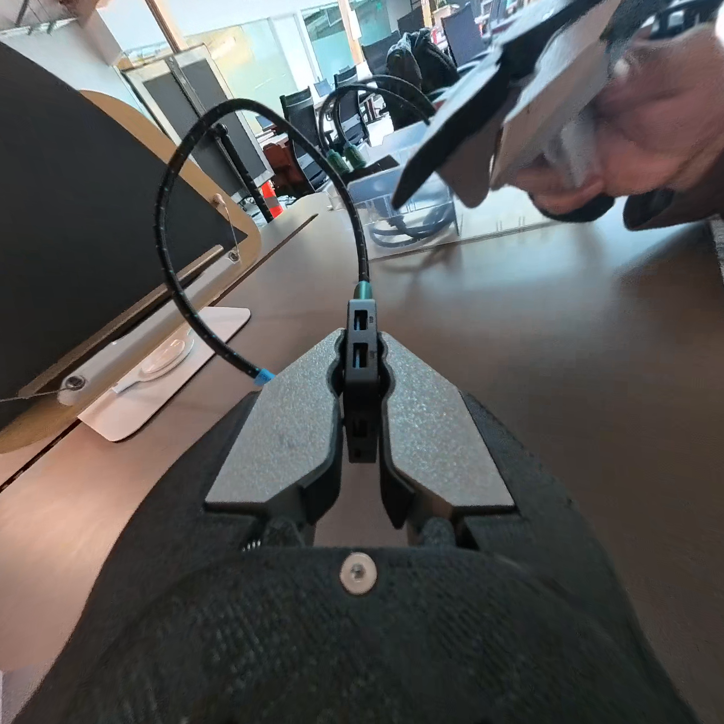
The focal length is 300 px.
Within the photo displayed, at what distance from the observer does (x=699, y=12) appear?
144.7cm

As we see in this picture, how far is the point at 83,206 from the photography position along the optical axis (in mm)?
285

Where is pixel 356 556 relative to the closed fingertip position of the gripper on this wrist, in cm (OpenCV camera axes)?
(-0.1, 4.9, -10.0)

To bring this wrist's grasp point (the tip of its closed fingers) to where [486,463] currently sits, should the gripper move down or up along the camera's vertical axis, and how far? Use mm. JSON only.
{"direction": "down", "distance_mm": 40}

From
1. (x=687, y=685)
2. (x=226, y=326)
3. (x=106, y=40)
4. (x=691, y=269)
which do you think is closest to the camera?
(x=687, y=685)

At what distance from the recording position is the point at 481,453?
0.246ft

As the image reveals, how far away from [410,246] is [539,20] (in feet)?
0.781

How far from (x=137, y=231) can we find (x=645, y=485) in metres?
0.438

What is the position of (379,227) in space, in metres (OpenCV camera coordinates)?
(0.022, -0.170, 0.383)

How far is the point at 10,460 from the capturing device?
1.256 ft

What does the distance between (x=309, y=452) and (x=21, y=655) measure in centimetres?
29.8

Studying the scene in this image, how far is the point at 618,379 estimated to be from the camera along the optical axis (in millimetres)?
191

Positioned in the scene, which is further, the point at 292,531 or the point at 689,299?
the point at 689,299

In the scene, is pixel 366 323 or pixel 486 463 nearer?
pixel 486 463

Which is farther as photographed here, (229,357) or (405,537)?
(405,537)

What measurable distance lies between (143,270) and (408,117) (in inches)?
77.75

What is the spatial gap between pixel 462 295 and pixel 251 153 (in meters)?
0.888

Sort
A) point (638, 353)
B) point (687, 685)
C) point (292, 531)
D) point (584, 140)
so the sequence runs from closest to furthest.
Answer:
point (292, 531) → point (687, 685) → point (584, 140) → point (638, 353)

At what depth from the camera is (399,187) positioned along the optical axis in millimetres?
177

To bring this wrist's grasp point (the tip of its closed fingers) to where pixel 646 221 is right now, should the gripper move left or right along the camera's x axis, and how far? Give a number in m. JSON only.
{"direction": "right", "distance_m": 0.218}

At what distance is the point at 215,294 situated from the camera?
339mm

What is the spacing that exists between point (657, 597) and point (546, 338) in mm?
158

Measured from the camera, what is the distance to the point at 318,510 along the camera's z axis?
0.245ft

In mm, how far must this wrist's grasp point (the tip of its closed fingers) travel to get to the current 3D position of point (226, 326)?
338

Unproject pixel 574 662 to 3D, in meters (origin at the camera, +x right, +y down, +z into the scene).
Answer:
(0.029, 0.041, 0.041)

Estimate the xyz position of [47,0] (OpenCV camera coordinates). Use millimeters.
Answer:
(-4473, -5138, 4323)

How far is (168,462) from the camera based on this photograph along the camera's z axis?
27.9 centimetres
